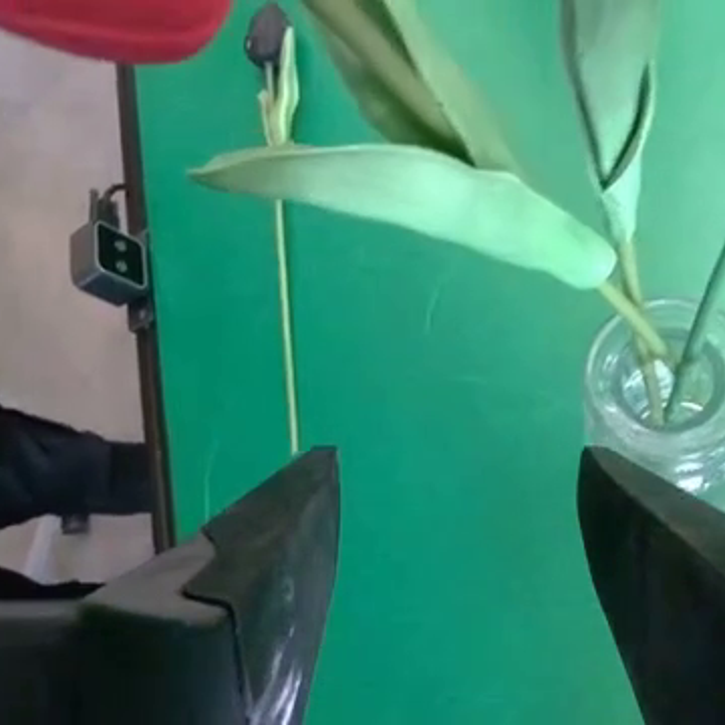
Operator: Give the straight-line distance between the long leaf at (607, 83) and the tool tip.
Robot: 7.7 centimetres.
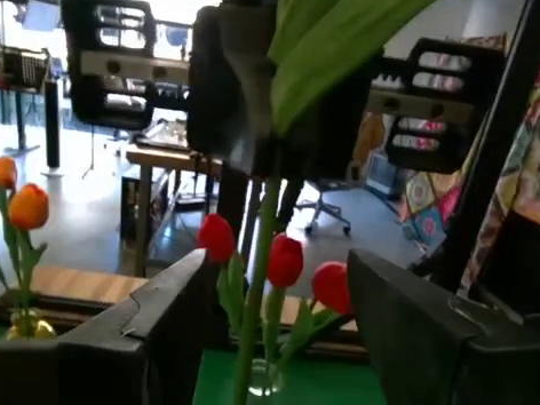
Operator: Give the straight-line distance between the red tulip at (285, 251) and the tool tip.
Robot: 17.7 centimetres.
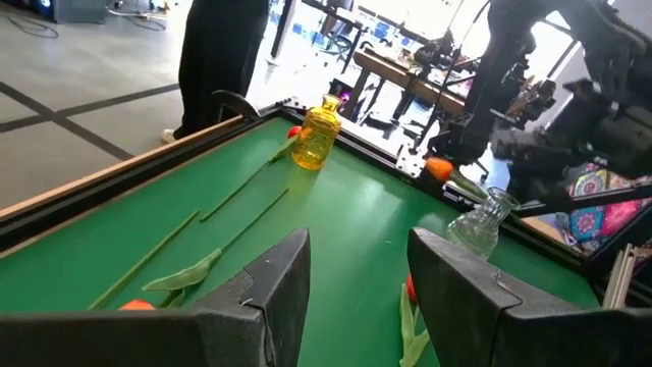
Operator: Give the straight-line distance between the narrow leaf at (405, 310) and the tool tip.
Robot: 31.8 centimetres.
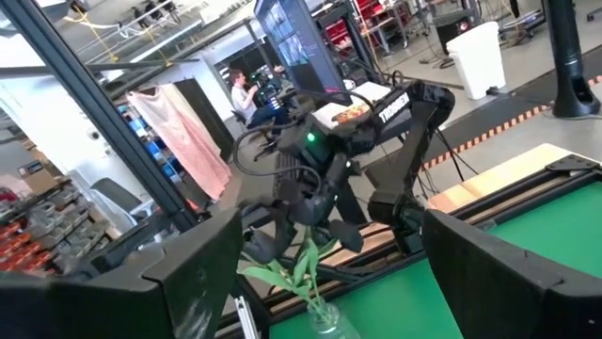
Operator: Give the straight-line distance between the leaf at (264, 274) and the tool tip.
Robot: 34.6 centimetres.
